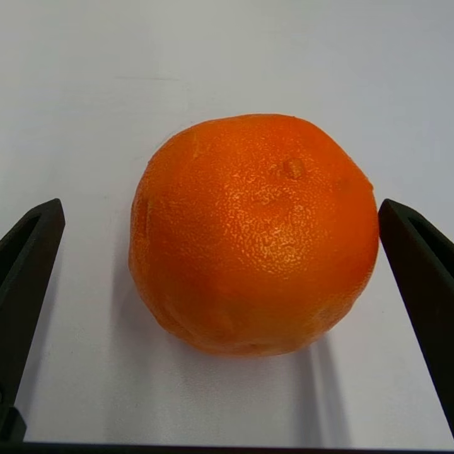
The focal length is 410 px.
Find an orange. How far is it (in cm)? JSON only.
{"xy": [254, 229], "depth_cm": 9.9}
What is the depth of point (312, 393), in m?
0.147
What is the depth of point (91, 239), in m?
0.171
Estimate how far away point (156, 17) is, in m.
0.260
